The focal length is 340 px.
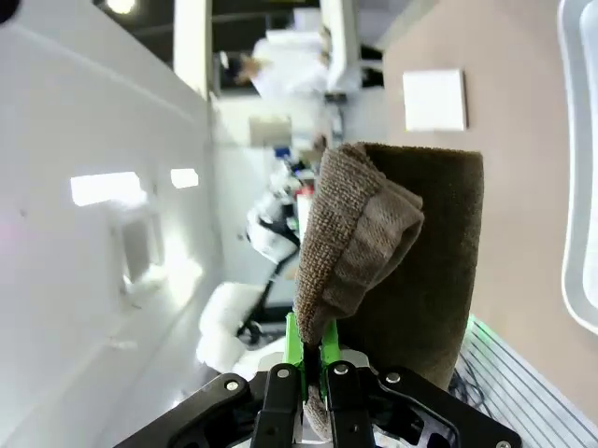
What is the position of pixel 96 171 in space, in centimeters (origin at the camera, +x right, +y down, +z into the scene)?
(-160.7, -47.4, 236.2)

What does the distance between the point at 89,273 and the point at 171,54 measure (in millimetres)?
4438

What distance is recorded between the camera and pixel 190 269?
437.7 centimetres

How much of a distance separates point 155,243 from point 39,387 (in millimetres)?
2175

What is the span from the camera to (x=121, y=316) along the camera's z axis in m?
2.517

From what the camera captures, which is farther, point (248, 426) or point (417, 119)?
point (417, 119)

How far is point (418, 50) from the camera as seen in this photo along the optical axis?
68.2 cm

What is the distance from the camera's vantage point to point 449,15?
1.652 feet

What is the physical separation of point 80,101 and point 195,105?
3.313m

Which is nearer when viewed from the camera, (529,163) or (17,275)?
(529,163)

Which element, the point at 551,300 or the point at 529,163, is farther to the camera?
the point at 529,163

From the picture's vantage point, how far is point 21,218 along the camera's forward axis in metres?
1.485

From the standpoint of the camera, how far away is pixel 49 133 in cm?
175.0

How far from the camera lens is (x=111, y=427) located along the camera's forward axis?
195.5 cm

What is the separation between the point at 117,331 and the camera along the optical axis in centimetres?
239.7

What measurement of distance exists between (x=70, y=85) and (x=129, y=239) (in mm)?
1457

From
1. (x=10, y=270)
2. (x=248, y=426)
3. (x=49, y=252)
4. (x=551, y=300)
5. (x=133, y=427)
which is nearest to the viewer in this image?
(x=248, y=426)

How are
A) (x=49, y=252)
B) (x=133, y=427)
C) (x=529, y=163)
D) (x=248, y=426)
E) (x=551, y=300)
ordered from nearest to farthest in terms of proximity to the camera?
(x=248, y=426) → (x=551, y=300) → (x=529, y=163) → (x=49, y=252) → (x=133, y=427)

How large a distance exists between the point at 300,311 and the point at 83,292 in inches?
97.97

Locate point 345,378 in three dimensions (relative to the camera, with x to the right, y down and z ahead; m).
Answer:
(0.014, 0.044, 0.096)

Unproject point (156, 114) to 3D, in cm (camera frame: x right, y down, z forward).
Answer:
(-166.7, -136.4, 360.7)

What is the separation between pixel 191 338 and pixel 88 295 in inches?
84.67

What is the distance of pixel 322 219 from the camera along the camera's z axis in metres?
0.113
